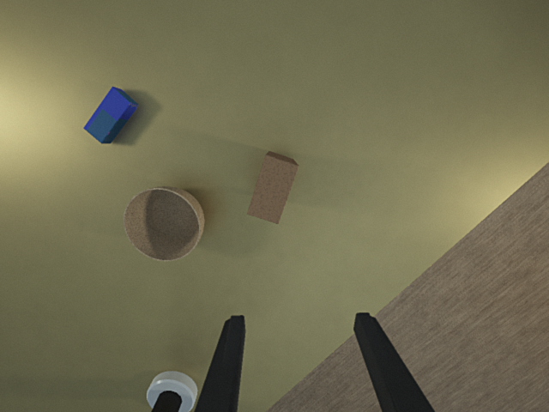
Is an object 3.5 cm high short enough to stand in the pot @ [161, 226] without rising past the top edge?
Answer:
yes
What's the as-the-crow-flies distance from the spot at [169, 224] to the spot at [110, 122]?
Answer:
16.2 cm
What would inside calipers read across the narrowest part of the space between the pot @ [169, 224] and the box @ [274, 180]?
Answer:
7.5 cm
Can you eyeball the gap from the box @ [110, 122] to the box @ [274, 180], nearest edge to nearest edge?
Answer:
19.3 cm
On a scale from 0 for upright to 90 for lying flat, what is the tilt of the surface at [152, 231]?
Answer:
22°
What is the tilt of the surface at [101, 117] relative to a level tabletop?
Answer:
0°
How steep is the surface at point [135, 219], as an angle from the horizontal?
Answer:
79°
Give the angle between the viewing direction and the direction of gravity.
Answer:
15°
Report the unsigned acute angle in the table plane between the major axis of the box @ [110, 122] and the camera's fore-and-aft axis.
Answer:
39°
